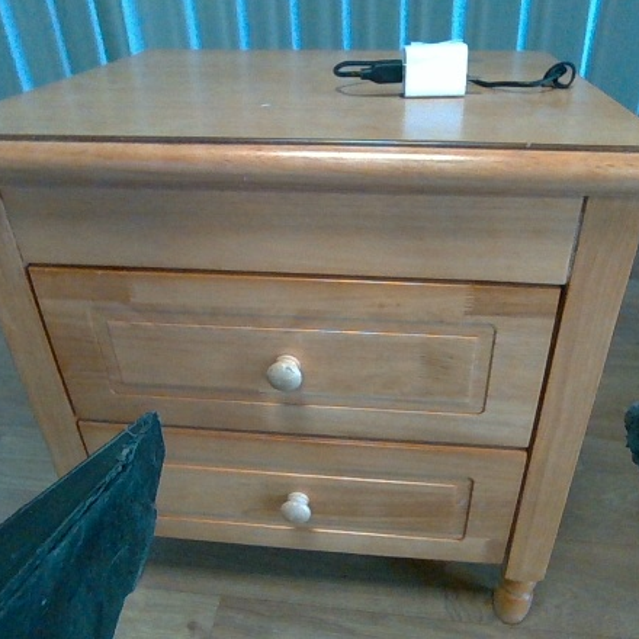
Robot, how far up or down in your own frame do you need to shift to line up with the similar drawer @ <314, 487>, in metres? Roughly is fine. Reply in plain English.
Target offset 0.32 metres down.
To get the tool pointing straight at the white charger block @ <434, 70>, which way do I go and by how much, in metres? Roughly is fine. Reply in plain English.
Approximately 0.06 metres right and 0.00 metres up.
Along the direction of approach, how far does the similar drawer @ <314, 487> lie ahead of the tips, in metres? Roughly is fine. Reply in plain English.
Looks like 0.27 metres.
